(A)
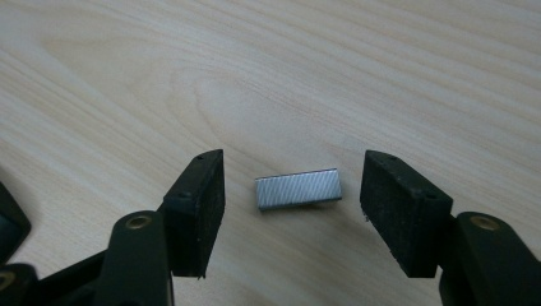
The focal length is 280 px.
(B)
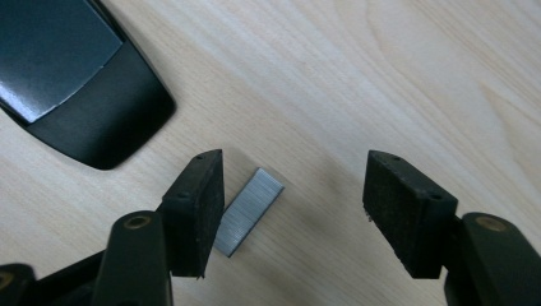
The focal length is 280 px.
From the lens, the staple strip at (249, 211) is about 11cm away.
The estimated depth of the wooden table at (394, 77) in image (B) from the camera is 12cm.
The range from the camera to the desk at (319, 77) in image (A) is 14cm.
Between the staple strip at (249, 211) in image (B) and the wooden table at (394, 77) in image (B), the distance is 9cm.
